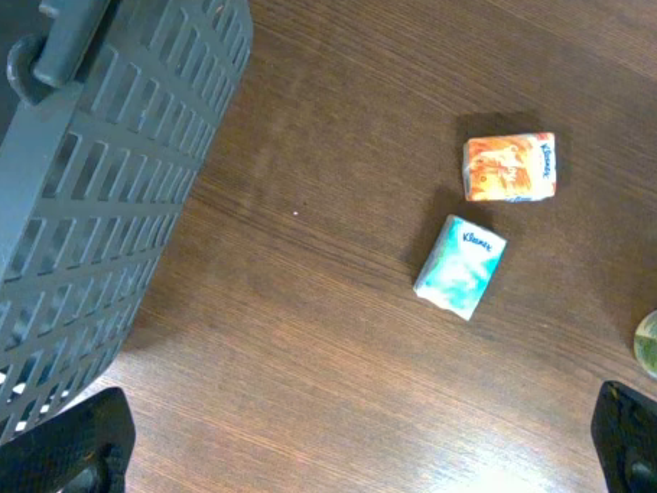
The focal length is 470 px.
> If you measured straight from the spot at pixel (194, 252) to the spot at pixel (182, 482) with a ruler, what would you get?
210 millimeters
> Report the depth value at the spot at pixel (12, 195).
179 millimeters
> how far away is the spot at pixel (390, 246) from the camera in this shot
418 millimeters
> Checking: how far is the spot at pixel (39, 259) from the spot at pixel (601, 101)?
440 millimeters
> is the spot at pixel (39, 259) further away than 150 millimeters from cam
yes
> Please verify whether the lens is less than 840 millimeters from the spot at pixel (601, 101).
yes
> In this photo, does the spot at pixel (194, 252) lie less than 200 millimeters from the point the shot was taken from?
no
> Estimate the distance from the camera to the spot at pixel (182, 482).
437 millimeters
